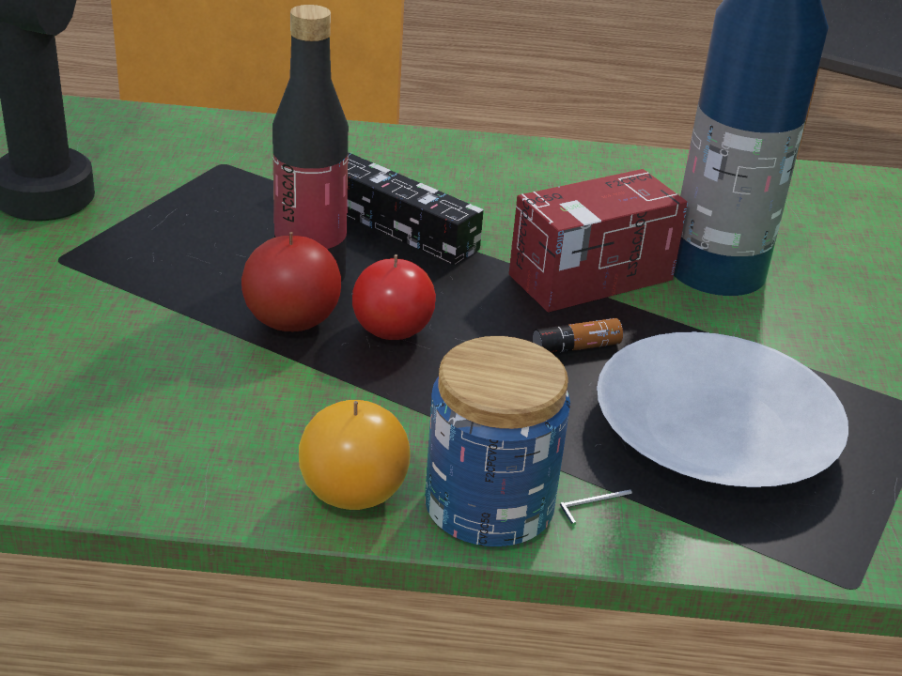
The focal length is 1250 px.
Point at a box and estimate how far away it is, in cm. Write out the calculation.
Location: (596, 238)
Opposite edges: (511, 258), (683, 221)
Size in pixels = sqrt((683 - 511)**2 + (258 - 221)**2) = 176 px
True size ~ 15.0 cm
Depth = focal length * true size / size in pixels = 1250 * 15.0 / 176 = 106.5 cm
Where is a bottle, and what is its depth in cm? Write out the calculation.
Location: (311, 141)
Opposite edges: (272, 143), (348, 143)
Size in pixels = 348 - 272 = 76 px
True size ~ 5.9 cm
Depth = focal length * true size / size in pixels = 1250 * 5.9 / 76 = 97.0 cm
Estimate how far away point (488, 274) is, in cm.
108.5
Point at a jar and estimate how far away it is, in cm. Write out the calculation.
Location: (496, 440)
Opposite edges: (480, 545), (509, 337)
Size in pixels = sqrt((509 - 480)**2 + (545 - 337)**2) = 210 px
True size ~ 13.4 cm
Depth = focal length * true size / size in pixels = 1250 * 13.4 / 210 = 79.8 cm
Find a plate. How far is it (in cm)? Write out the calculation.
Location: (723, 409)
Opposite edges: (598, 378), (845, 440)
Size in pixels = sqrt((845 - 598)**2 + (440 - 378)**2) = 255 px
True size ~ 18.1 cm
Depth = focal length * true size / size in pixels = 1250 * 18.1 / 255 = 88.7 cm
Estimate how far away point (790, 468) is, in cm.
87.5
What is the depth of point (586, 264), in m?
1.03
